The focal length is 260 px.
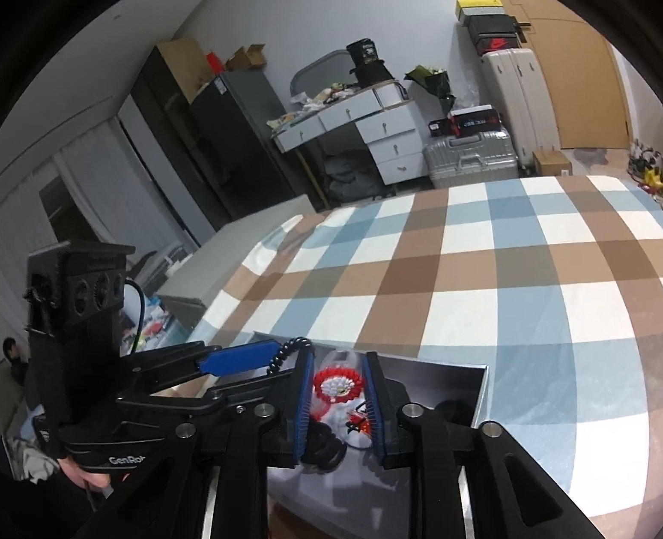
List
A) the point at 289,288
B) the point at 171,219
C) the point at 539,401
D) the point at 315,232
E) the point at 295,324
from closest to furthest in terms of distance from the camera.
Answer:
the point at 539,401 → the point at 295,324 → the point at 289,288 → the point at 315,232 → the point at 171,219

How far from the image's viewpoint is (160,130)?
2.053 metres

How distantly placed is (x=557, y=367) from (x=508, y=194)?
28.1 cm

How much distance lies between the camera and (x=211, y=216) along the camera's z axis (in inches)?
105.03

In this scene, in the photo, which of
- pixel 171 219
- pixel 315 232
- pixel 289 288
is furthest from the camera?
pixel 171 219

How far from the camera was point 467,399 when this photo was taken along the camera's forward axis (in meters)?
0.115

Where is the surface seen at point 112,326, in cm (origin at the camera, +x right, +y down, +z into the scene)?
(-14.1, 3.3, 12.3)

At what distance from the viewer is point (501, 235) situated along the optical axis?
0.256 metres

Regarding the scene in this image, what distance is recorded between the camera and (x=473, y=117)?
94.8cm

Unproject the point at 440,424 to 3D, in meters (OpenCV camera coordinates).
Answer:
(0.033, 0.047, 0.065)

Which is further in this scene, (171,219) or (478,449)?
(171,219)

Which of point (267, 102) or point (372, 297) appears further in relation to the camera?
point (267, 102)

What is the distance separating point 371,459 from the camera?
0.139m

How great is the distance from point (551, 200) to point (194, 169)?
9.161ft

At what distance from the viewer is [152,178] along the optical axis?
252.6cm

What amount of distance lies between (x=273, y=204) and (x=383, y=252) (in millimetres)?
1938

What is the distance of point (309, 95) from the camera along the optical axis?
5.718 ft

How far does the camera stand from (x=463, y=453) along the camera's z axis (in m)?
0.058

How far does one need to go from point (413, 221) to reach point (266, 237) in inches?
11.44

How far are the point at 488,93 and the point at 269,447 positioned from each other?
1.950m

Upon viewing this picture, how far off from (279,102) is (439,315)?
2325 mm

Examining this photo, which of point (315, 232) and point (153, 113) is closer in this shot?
point (315, 232)

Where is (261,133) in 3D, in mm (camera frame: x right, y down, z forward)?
(-518, -1019, 1728)
